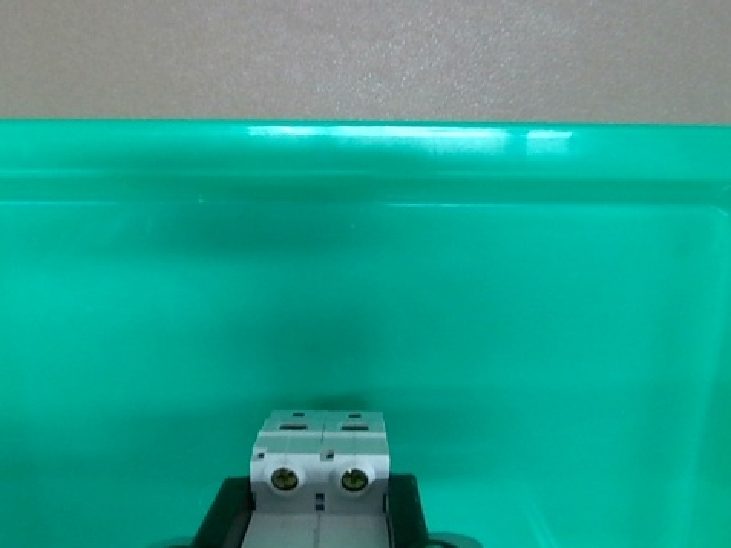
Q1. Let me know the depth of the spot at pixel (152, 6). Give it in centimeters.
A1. That's 17.3 centimeters.

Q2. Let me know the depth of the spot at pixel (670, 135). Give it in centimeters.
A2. That's 15.7 centimeters.

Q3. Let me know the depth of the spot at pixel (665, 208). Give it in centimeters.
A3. That's 18.9 centimeters.

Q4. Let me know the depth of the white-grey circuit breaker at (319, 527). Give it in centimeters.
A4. That's 14.3 centimeters.

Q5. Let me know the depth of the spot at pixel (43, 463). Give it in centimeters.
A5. That's 20.5 centimeters.

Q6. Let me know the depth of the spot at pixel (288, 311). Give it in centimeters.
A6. That's 19.4 centimeters.

